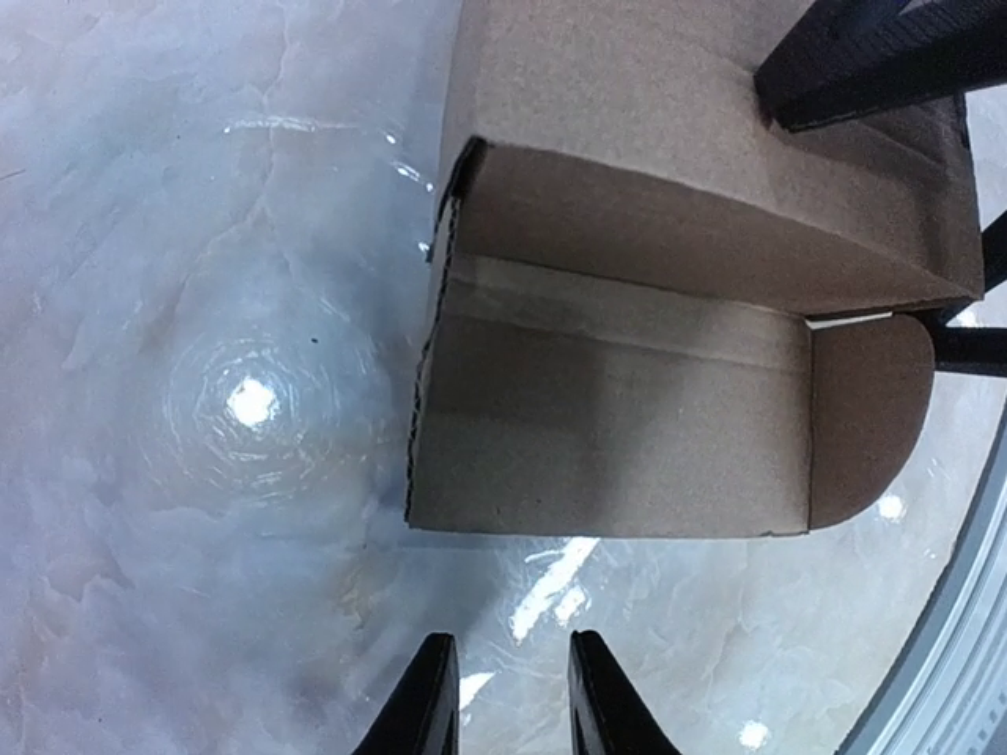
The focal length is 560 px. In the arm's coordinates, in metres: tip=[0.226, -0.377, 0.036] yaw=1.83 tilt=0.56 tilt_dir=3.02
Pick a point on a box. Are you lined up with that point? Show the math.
Box: pixel (631, 378)
Spot straight below the gripper: (483, 605)
Error right in the picture ≈ 0.035 m
Error up in the picture ≈ 0.052 m
Picture right, in the arm's axes = (cos(yaw), sin(yaw)) = (cos(1.83), sin(1.83)) = (-0.256, 0.967)
Picture up, in the arm's axes = (-sin(yaw), cos(yaw)) = (-0.967, -0.256)
Move = error right × picture right + error up × picture up = 0.035 × (-0.256, 0.967) + 0.052 × (-0.967, -0.256) = (-0.059, 0.021) m
New position = tip + move = (0.226, -0.377) + (-0.059, 0.021) = (0.167, -0.356) m
Length of the move = √((-0.059)² + 0.021²) = 0.063 m
Lined up (within 0.02 m)? 0.063 ≥ 0.02, so no
